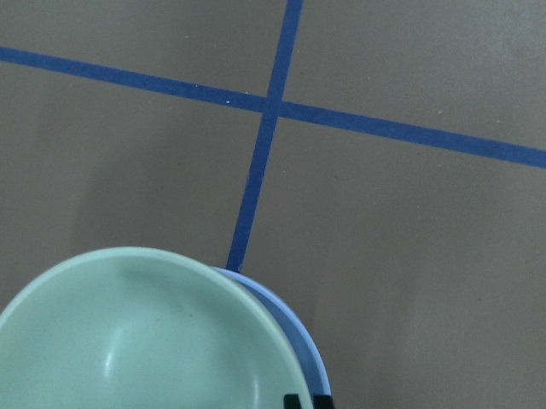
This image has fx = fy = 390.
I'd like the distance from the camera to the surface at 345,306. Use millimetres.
234 millimetres

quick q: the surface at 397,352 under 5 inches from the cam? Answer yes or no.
No

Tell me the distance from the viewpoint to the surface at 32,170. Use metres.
0.269 metres

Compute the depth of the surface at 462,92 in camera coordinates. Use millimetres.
227 millimetres

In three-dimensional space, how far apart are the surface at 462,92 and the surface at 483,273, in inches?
4.1 inches

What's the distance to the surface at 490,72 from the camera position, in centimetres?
22.5 centimetres

